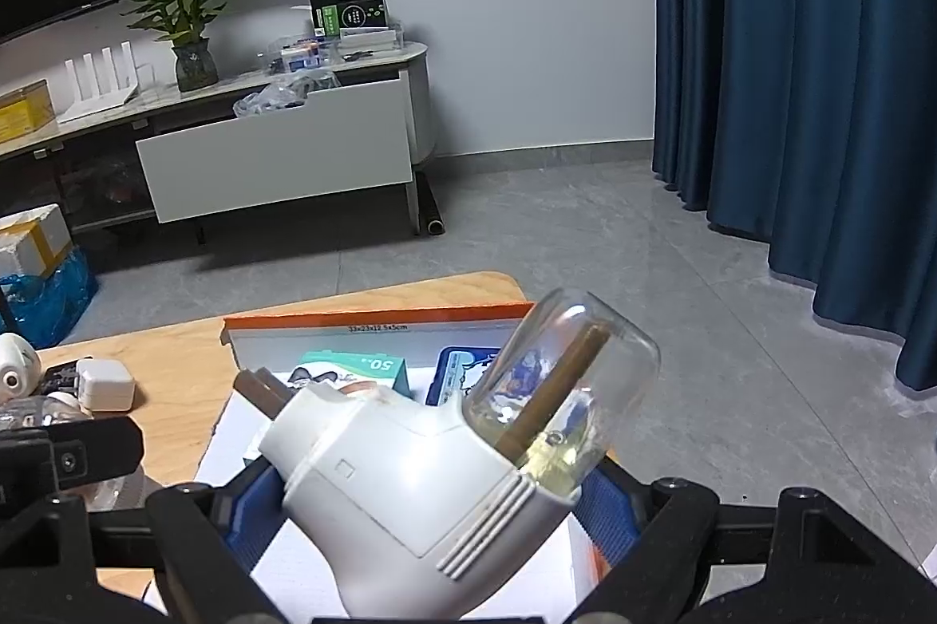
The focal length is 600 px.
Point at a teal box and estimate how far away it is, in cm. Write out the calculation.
Position in the image: (341, 368)
Endpoints: (297, 366), (407, 376)
Apparent size = sqrt((407 - 297)**2 + (376 - 366)**2) = 110 px
True size ~ 7.3 cm
Depth = focal length * true size / apparent size = 600 * 7.3 / 110 = 39.8 cm
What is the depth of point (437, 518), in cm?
10.6
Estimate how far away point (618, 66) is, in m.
1.656
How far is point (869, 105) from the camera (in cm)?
77.7
